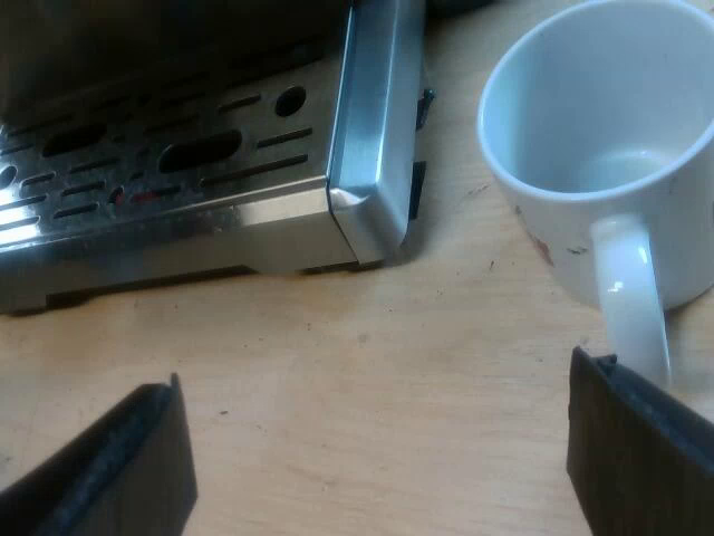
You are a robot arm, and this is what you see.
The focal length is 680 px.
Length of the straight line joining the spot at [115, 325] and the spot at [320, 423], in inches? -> 6.8 in.
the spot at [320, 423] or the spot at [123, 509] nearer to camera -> The spot at [123, 509].
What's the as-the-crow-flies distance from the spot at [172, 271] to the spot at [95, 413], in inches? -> 4.0 in.
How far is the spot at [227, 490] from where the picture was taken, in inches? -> 13.2 in.
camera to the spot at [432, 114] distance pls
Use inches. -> 15.2 in.
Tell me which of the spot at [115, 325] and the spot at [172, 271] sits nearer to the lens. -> The spot at [172, 271].
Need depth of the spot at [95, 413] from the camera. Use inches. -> 15.8 in.
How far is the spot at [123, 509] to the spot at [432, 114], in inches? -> 13.1 in.
